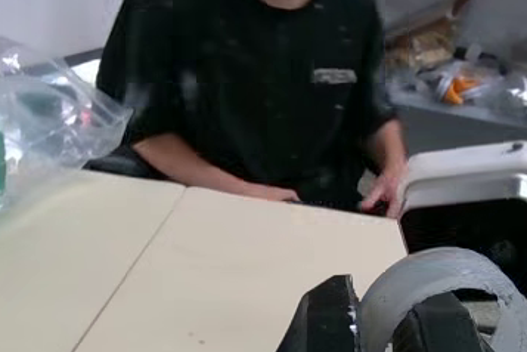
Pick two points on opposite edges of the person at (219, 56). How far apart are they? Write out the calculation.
Real size ≈ 46.6 cm
Endpoints: (104, 56), (383, 56)
Size in pixels = 383 - 104 = 279 px
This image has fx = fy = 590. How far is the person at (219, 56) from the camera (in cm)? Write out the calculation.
Depth = focal length * real size / size in pixels = 590 * 46.6 / 279 = 98.5 cm
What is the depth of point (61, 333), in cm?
41.3
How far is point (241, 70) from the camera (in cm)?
90.3
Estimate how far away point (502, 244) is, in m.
0.173
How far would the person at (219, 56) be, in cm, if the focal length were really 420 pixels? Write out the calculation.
Depth = focal length * real size / size in pixels = 420 * 46.6 / 279 = 70.2 cm
